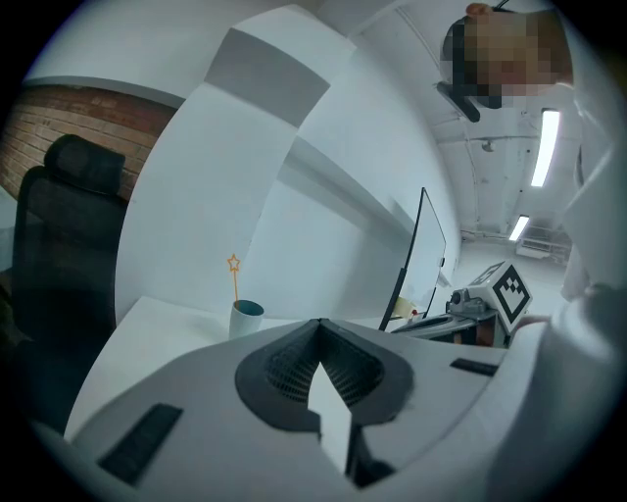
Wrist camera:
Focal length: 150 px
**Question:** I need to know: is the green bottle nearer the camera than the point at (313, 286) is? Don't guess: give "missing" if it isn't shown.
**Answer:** missing

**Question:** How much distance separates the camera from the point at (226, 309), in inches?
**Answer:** 16.9 in.

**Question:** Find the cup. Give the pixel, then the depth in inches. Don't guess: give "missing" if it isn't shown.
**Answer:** (245, 319), 11.3 in

